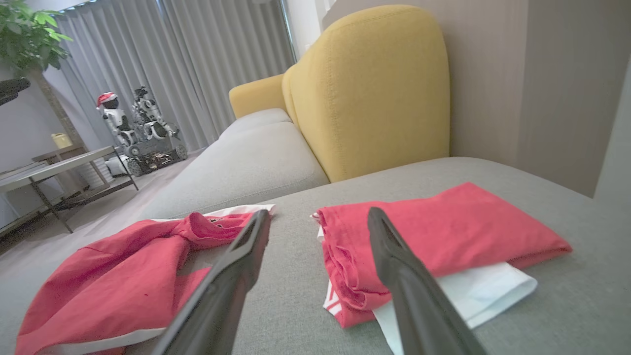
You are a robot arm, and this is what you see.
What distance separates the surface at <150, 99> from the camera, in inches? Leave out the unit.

119.5

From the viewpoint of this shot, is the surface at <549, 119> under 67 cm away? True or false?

true

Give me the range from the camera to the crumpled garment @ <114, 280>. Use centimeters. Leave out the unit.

24.1

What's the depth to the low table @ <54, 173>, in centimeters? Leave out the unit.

166.5

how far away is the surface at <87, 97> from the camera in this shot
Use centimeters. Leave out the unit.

320.3

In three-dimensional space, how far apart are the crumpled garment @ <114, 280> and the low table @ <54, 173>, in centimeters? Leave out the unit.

221.1

